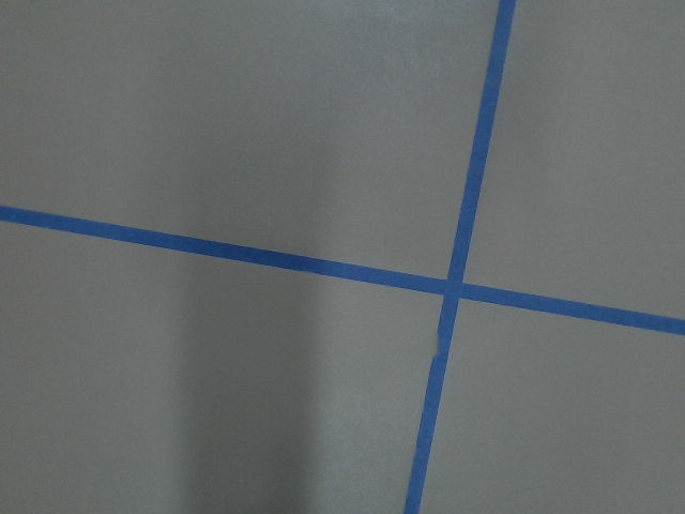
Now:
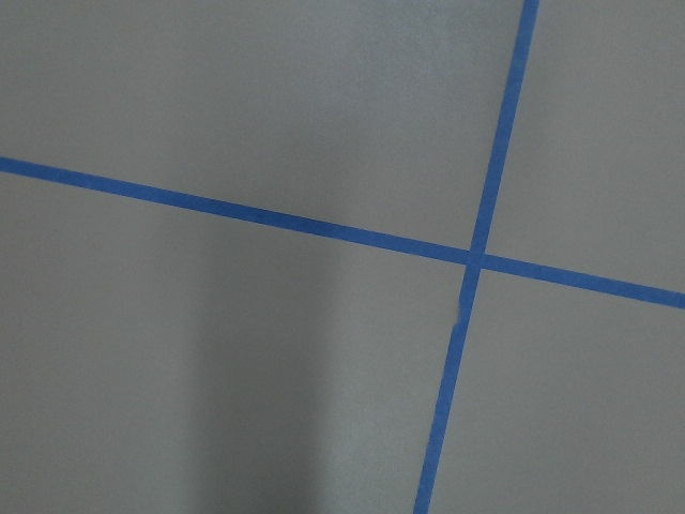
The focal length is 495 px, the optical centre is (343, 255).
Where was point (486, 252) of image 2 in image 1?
[464, 281]
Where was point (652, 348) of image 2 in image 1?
[638, 374]
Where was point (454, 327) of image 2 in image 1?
[433, 358]
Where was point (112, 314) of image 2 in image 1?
[84, 356]
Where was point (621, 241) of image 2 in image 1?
[604, 265]
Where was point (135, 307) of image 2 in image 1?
[107, 349]
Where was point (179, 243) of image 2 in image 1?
[148, 282]
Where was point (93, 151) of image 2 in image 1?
[54, 190]
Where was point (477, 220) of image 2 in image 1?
[454, 248]
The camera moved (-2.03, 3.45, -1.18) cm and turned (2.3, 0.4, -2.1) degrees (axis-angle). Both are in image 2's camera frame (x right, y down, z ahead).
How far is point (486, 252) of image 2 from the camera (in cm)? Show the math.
Match in image 1: (464, 281)
Lens distortion: small
Without the rotation = (464, 281) rotated by (-2.3, -0.4, 2.1) degrees = (459, 305)
Parallax in y = 305 - 252 = 53 px
Pixels from centre = 305 - 255 = 50 px
Depth = (focal length * move down - pixels from centre * move ahead) / parallax = (495 * 3.45 - 50 * (-1.18)) / 53 = (1707.75 - (-59)) / 53 = 1766.75 / 53 = 33.3 cm
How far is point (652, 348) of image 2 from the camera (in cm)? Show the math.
Match in image 1: (638, 374)
Lens distortion: small
Without the rotation = (638, 374) rotated by (-2.3, -0.4, 2.1) degrees = (632, 405)
Parallax in y = 405 - 348 = 57 px
Pixels from centre = 405 - 255 = 150 px
Depth = (focal length * move down - pixels from centre * move ahead) / parallax = (495 * 3.45 - 150 * (-1.18)) / 57 = (1707.75 - (-177)) / 57 = 1884.75 / 57 = 33.1 cm
